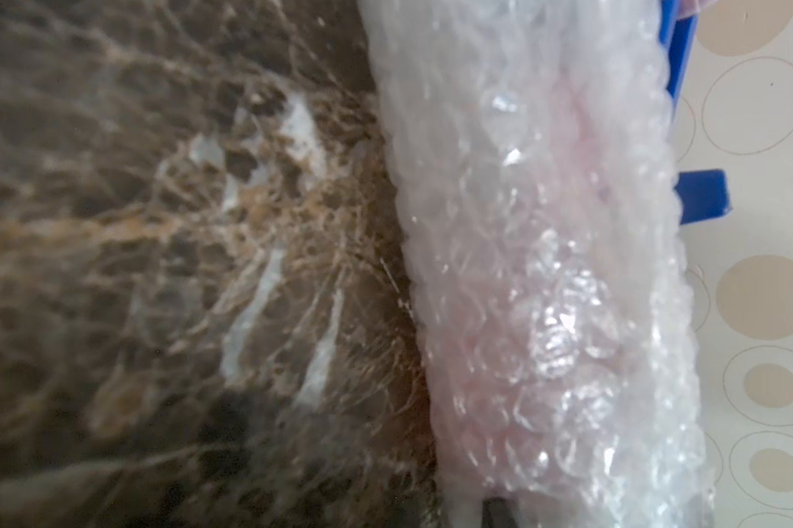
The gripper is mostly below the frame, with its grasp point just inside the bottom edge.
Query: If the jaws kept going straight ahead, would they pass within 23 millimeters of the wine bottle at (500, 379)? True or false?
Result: false
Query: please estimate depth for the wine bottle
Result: Estimated at 88 millimeters.
